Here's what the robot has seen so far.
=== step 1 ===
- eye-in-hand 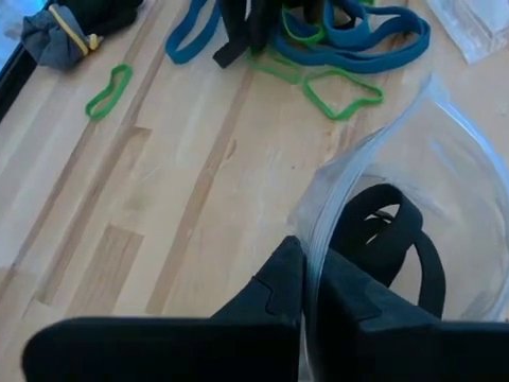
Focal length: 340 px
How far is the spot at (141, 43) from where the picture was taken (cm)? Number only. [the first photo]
40.3

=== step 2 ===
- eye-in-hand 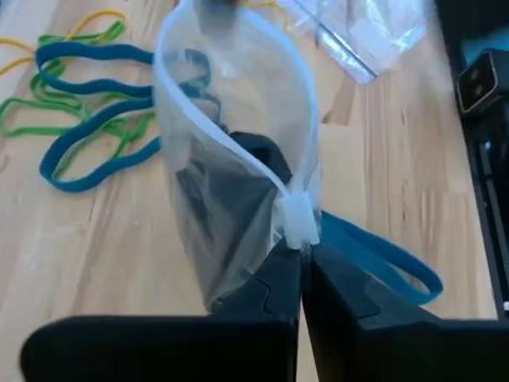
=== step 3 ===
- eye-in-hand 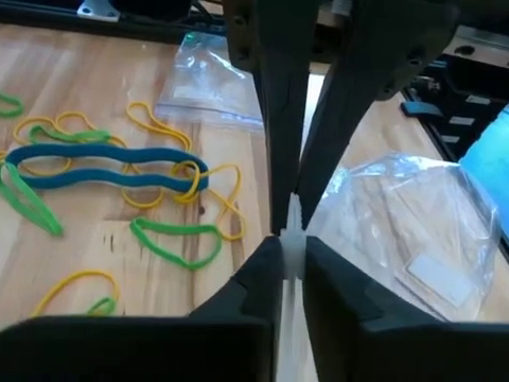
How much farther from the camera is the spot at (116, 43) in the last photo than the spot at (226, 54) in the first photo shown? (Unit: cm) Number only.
11.3

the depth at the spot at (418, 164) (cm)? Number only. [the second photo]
30.2

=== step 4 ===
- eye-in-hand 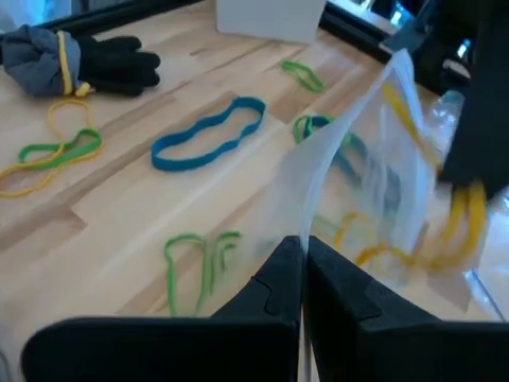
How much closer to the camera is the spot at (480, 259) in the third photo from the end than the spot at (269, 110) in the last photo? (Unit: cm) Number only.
16.8

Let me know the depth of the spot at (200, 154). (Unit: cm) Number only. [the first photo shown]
31.3

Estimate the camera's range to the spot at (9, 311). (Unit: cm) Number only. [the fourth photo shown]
23.7

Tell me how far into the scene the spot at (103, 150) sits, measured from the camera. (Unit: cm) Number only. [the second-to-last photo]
30.3

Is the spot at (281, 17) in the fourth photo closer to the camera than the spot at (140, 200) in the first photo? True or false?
False.

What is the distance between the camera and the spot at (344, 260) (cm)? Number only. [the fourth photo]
8.4

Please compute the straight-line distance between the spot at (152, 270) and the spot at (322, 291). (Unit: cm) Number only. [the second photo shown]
20.3

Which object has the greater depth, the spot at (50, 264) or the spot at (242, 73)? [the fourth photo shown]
spot at (242, 73)

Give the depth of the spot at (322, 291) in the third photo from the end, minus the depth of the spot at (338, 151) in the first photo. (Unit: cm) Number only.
-19.4

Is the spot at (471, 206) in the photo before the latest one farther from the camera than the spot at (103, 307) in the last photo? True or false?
True.

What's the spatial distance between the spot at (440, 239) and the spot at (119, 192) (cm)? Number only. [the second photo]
26.3

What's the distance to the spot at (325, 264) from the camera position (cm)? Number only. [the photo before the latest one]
8.2

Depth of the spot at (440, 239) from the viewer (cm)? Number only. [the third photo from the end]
27.5

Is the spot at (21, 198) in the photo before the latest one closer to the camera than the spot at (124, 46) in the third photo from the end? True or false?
True.

